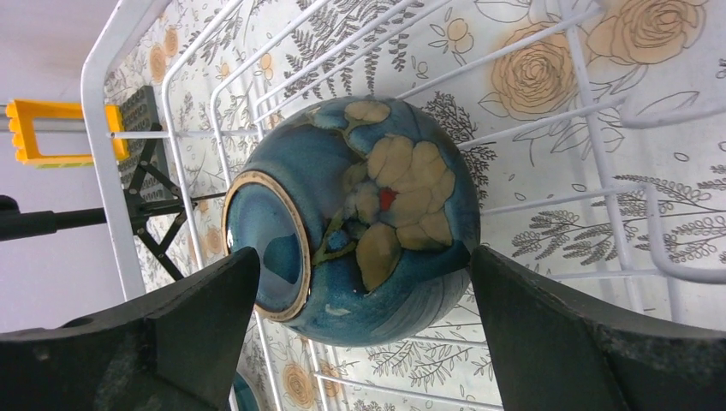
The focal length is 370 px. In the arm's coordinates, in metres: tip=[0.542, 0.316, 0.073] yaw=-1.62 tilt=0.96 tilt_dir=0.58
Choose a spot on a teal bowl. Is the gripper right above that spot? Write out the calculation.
Teal bowl: at (351, 207)
Spot straight below the gripper: (364, 255)
Error right in the image ≈ 0.009 m, after correcting for the viewing angle (in raw pixels, the point is left of the landing spot)
Error up in the image ≈ 0.022 m
Image right, in the arm's axes = (cos(yaw), sin(yaw)) = (cos(-1.62), sin(-1.62)) = (-0.049, -0.999)
Image up, in the arm's axes = (-sin(yaw), cos(yaw)) = (0.999, -0.049)
Move = error right × image right + error up × image up = 0.009 × (-0.049, -0.999) + 0.022 × (0.999, -0.049) = (0.022, -0.010) m
Target = tip + move = (0.542, 0.316) + (0.022, -0.010) = (0.564, 0.306) m
Length of the move = √(0.022² + (-0.010)²) = 0.024 m
Lined up (within 0.02 m)? 0.024 ≥ 0.02, so no
